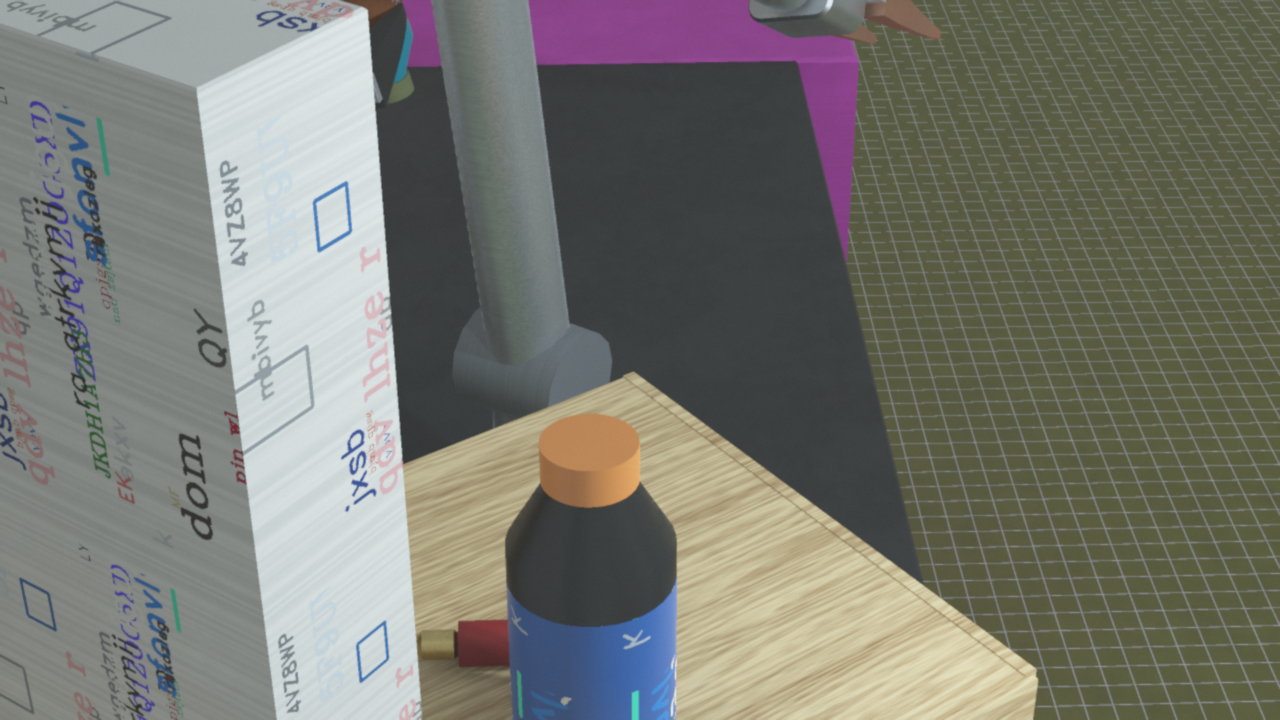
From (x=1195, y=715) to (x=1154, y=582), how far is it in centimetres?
23.6

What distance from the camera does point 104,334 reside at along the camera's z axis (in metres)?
0.48

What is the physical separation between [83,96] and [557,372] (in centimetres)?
73.1

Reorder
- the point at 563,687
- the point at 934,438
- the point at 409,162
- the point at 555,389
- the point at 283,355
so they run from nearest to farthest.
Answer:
the point at 283,355 < the point at 563,687 < the point at 555,389 < the point at 409,162 < the point at 934,438

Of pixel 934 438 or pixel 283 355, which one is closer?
pixel 283 355

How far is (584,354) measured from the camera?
3.906ft

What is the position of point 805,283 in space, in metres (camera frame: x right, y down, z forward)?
(0.122, -0.056, 1.514)

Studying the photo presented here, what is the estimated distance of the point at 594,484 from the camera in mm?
598

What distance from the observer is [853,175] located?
3383 millimetres

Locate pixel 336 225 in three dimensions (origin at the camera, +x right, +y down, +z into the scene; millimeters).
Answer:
(-70, -31, 476)

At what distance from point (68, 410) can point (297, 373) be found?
0.07 metres

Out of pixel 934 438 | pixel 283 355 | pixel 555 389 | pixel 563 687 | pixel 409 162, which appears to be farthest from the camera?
pixel 934 438

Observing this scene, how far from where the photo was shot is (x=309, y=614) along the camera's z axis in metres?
0.51

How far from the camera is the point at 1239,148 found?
3.46 m

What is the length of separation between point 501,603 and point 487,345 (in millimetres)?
471

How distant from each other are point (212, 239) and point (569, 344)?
28.95 inches

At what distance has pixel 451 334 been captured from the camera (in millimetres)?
1454

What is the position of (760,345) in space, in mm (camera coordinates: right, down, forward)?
(85, -10, 1441)

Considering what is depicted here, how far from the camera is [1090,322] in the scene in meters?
2.99

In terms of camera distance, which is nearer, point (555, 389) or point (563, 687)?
point (563, 687)

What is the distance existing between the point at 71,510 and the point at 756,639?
0.27m

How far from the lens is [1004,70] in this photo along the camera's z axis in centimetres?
373.5
